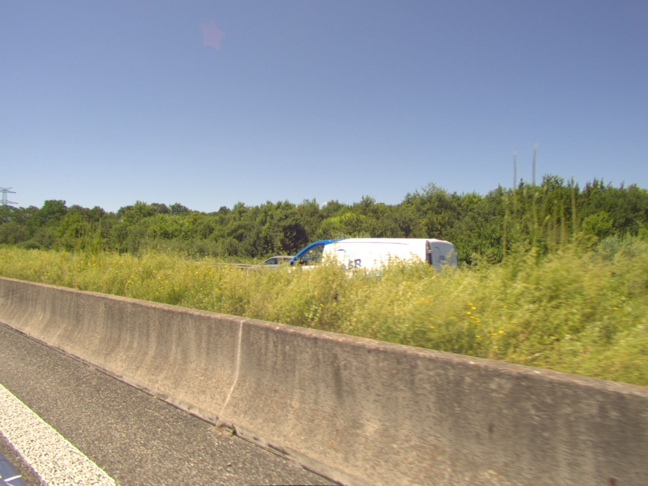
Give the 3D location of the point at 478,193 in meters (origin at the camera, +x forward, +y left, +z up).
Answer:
(60.88, -22.68, 7.05)

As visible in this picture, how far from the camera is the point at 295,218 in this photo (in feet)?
254

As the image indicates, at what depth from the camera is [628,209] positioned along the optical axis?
157 feet

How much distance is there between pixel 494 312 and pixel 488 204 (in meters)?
56.1

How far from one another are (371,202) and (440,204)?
18814mm

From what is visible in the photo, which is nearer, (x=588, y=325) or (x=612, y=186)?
(x=588, y=325)

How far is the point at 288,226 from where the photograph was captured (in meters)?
77.2

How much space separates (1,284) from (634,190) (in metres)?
59.6

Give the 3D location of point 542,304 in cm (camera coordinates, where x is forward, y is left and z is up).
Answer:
(313, -162, -45)

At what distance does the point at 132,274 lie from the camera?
6.43 metres

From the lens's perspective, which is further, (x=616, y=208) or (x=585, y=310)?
(x=616, y=208)

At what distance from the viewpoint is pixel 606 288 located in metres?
2.92

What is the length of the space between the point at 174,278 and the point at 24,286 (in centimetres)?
348

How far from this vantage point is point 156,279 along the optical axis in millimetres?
6535

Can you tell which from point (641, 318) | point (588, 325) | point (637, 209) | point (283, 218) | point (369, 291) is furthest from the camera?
point (283, 218)

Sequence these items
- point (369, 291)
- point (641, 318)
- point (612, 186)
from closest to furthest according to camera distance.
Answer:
point (641, 318), point (369, 291), point (612, 186)

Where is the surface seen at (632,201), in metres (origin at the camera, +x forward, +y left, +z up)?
(47.48, -34.52, 4.53)

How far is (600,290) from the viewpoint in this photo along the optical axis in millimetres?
2945

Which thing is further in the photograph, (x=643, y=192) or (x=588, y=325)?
(x=643, y=192)

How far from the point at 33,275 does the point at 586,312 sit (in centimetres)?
954

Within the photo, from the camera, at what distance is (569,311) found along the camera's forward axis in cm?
290

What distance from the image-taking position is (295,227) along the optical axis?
7857cm

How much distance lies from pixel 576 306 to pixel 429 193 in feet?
194
